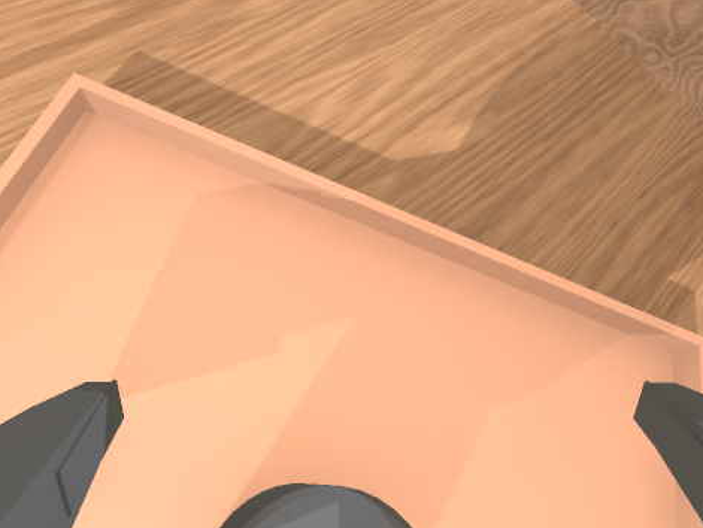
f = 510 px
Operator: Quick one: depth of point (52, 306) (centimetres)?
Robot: 11.3 cm
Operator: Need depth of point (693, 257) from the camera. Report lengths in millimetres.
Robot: 185 mm
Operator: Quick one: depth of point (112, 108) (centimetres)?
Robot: 12.9 cm
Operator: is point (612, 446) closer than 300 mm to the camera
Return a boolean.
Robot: true
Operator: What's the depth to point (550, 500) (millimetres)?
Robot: 132 mm
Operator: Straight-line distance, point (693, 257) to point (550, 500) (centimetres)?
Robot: 10.8 cm
